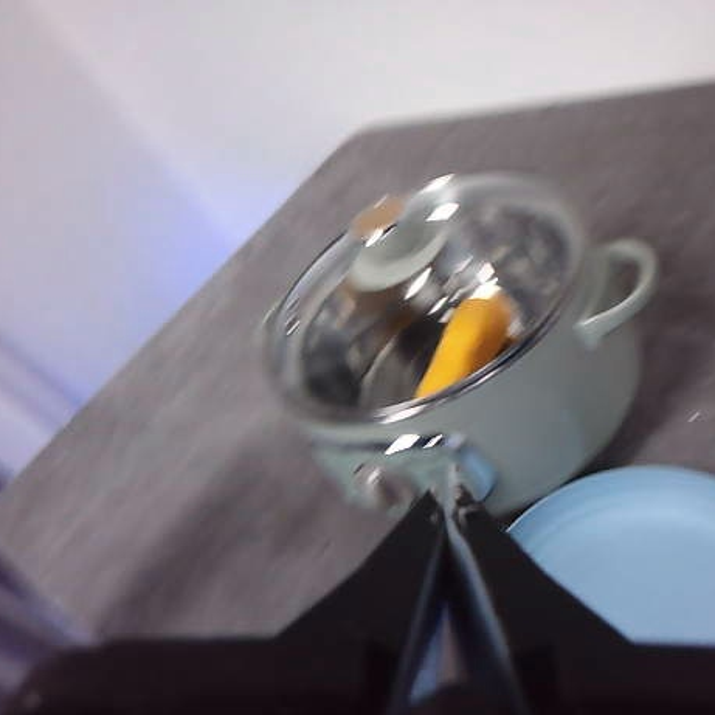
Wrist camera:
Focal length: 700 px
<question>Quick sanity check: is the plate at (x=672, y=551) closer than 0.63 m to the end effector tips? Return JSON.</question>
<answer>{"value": true}</answer>
